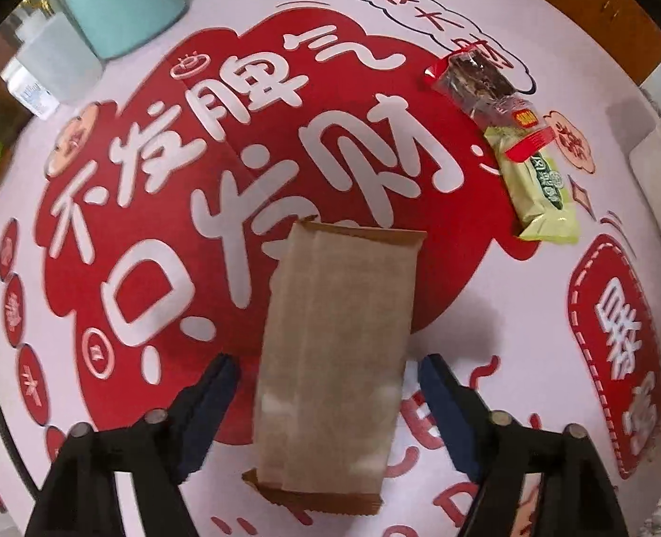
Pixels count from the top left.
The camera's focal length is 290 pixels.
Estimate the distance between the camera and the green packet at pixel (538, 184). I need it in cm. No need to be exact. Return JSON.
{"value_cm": 12}
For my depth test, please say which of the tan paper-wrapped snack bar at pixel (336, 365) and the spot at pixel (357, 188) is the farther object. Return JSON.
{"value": "spot at pixel (357, 188)"}
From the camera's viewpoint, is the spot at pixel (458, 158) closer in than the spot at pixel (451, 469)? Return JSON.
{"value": false}
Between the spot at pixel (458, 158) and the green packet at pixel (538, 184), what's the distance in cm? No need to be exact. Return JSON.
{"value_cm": 5}
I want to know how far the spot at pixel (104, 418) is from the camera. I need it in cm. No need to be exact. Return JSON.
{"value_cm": 11}
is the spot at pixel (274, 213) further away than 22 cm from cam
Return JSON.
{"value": false}
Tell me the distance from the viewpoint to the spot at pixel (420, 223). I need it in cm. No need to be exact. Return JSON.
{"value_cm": 13}
